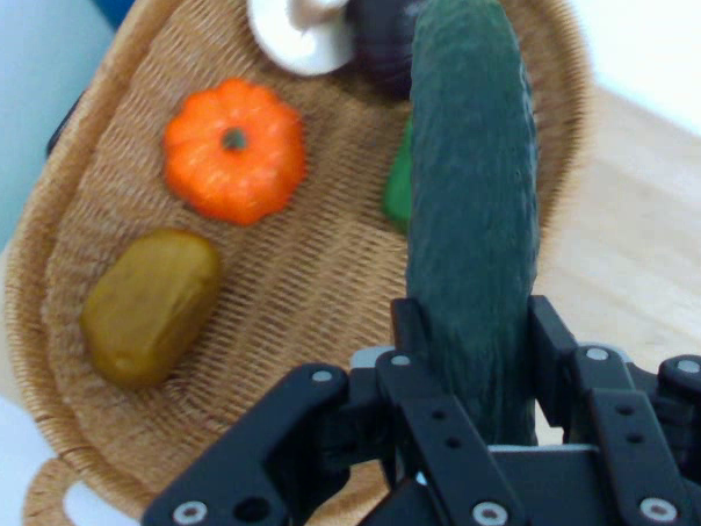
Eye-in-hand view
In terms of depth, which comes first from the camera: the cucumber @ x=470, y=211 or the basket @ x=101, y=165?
the cucumber

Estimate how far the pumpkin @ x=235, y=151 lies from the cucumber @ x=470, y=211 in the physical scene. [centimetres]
about 24.4cm

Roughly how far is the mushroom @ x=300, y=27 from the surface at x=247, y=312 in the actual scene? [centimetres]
about 17.3cm

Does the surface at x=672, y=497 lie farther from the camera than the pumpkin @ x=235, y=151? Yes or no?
no

